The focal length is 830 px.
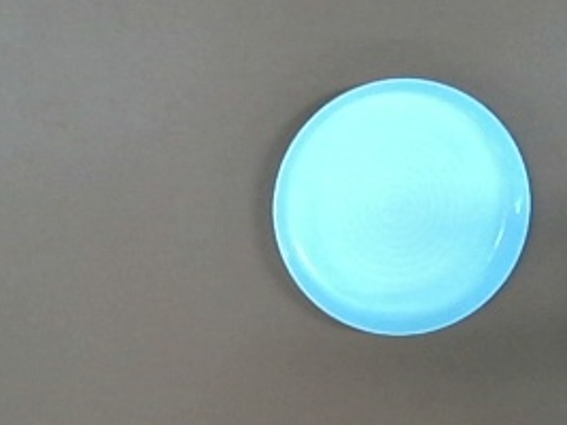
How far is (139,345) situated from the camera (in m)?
0.617

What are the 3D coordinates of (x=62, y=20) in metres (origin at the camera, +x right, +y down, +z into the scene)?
(-0.158, -0.137, 0.595)

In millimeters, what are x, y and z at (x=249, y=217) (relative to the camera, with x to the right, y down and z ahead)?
(-25, 4, 611)

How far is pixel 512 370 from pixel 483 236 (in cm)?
10.8

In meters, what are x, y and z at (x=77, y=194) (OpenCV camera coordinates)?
(-0.152, -0.013, 0.606)

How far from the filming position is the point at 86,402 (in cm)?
62.0

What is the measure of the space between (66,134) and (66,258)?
91mm

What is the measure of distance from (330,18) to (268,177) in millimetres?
122

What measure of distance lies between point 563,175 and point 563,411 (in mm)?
182

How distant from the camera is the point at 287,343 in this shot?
621 millimetres

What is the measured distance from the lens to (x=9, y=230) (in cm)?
60.6

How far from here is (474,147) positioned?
0.607 m

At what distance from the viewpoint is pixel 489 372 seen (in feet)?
2.058

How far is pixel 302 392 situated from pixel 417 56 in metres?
0.264

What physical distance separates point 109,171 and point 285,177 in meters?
0.130

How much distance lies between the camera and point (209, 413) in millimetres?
623

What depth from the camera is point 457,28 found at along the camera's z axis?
604 millimetres

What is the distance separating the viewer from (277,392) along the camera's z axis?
0.624 metres
